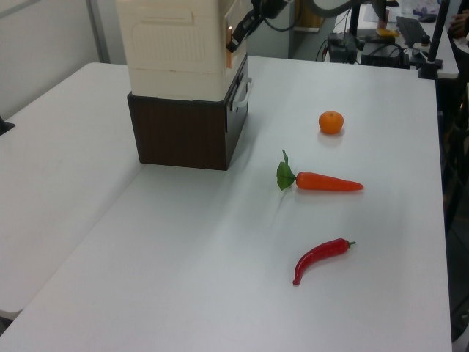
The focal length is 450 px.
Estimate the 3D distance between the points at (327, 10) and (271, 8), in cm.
16.7
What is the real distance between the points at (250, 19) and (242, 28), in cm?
2.7
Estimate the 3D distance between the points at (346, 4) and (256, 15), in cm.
22.6
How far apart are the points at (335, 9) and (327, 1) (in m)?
0.03
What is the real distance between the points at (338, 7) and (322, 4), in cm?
3.1
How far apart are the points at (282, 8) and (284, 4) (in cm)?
1.1
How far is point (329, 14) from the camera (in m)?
0.86
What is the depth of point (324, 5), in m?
0.84
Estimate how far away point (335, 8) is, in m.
0.84
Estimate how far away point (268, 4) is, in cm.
97.1
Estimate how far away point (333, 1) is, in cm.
83.2
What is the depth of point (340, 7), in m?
0.84
